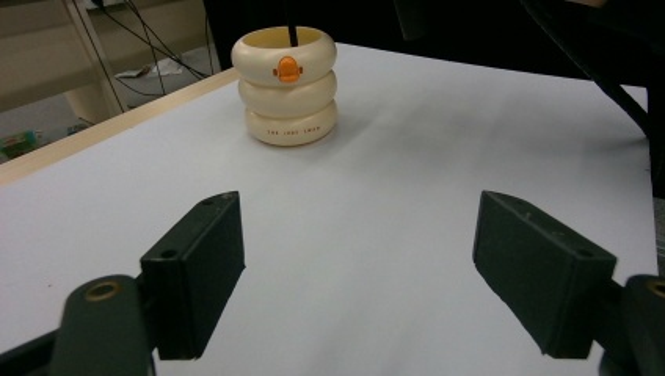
The depth at the point at (x=555, y=257) is 7.1 cm.
The point at (x=140, y=237) appears at a camera distance of 26.2 cm.
Of the two, the point at (x=94, y=216) and the point at (x=148, y=61), the farther is the point at (x=148, y=61).
In the real scene, the point at (x=94, y=216) and the point at (x=148, y=61) are separated by 143.2 cm, point to point.
